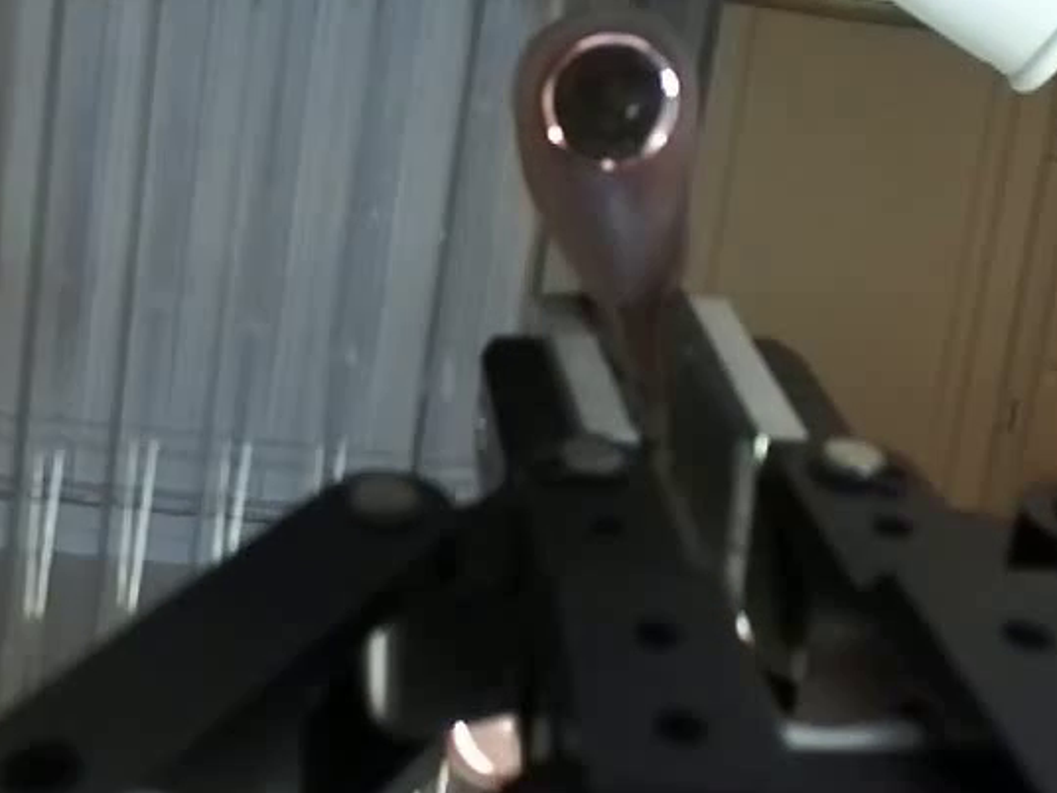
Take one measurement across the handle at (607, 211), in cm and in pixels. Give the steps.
Actual span ~ 1.8 cm
Edges: (535, 205), (686, 219)
Apparent span = sqrt((686 - 535)**2 + (219 - 205)**2) = 152 px
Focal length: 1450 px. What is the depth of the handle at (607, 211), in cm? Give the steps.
Depth = focal length * actual span / apparent span = 1450 * 1.8 / 152 = 17.2 cm
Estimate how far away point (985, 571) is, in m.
0.11
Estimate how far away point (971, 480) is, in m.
0.48
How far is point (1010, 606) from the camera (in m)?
0.10
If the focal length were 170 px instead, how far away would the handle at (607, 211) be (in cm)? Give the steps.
Depth = focal length * actual span / apparent span = 170 * 1.8 / 152 = 2.0 cm
